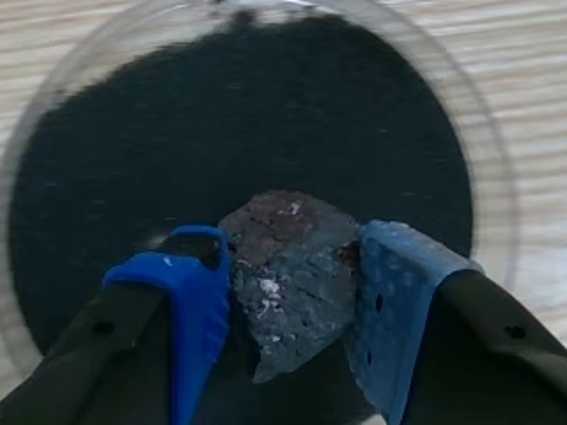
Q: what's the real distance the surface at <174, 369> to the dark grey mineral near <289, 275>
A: 0.031 meters
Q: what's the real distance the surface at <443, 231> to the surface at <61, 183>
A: 0.072 meters
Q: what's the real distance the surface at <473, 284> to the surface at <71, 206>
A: 0.070 meters
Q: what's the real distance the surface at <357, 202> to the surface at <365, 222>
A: 0.004 meters
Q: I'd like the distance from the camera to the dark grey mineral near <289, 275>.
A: 0.135 meters
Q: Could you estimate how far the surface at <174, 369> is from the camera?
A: 0.116 meters
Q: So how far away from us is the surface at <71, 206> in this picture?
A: 0.123 meters
